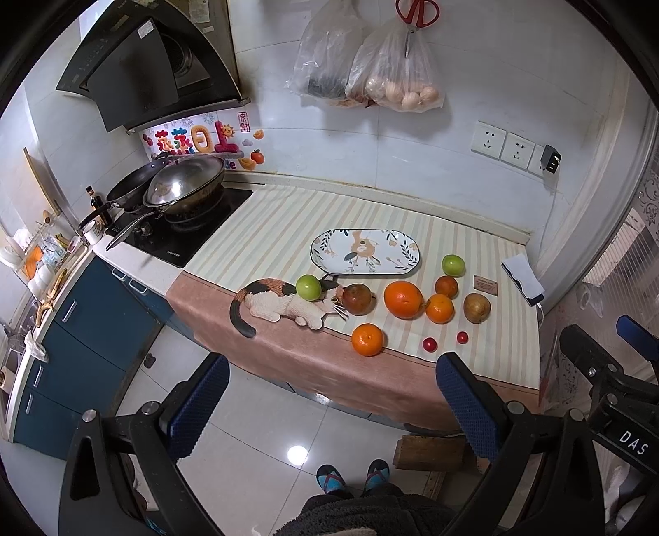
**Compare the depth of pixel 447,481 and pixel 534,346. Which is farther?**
Pixel 447,481, by depth.

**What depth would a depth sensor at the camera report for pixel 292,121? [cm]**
Approximately 67.6 cm.

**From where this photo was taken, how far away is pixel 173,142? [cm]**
Approximately 88.3 cm.

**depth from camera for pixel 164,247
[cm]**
That's 71.9 cm.

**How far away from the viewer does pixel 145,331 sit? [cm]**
That's 124.0 cm.

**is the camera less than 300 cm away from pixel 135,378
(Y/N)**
Y

